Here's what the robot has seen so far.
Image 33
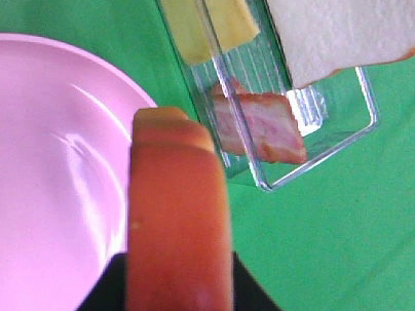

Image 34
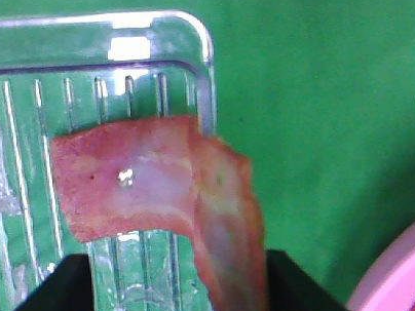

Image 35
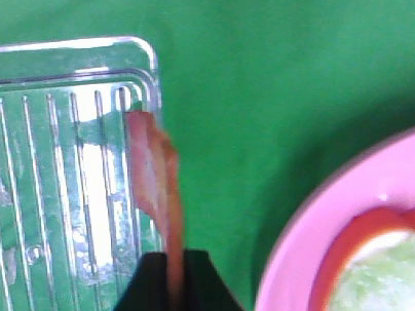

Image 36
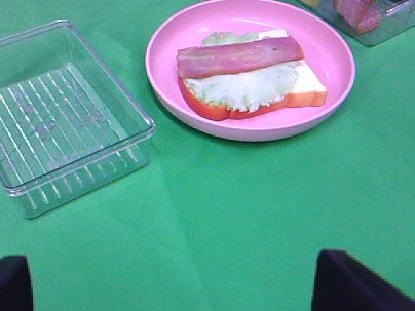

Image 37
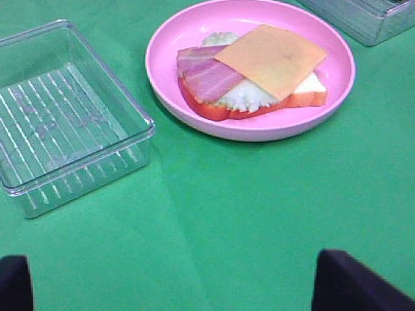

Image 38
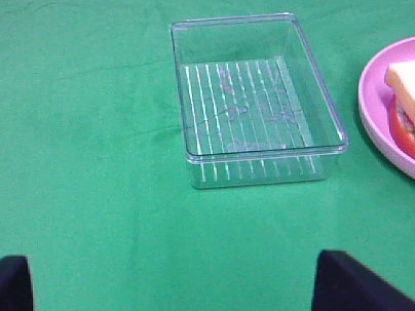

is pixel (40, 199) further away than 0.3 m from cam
yes

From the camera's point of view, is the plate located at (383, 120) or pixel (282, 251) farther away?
the plate located at (383, 120)

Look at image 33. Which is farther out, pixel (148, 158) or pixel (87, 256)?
pixel (87, 256)

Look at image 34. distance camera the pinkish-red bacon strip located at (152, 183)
0.183 m

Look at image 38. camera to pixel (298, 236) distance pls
0.418 m

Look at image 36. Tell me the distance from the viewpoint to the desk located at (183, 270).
0.395 m

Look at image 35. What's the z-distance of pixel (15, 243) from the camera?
0.240 m

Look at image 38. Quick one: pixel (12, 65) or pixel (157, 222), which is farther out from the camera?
pixel (12, 65)

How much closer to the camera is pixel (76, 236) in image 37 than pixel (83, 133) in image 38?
0.075 m

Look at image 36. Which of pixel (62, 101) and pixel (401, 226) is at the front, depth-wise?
pixel (401, 226)

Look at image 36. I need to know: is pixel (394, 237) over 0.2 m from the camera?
yes

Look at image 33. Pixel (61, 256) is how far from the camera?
0.276 m

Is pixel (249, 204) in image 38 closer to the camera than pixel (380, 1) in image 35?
no

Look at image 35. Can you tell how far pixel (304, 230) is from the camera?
0.227 m

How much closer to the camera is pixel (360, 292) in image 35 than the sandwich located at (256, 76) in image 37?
0.271 m

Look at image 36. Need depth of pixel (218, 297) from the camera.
0.382 m

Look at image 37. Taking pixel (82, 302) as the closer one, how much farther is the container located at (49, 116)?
0.126 m

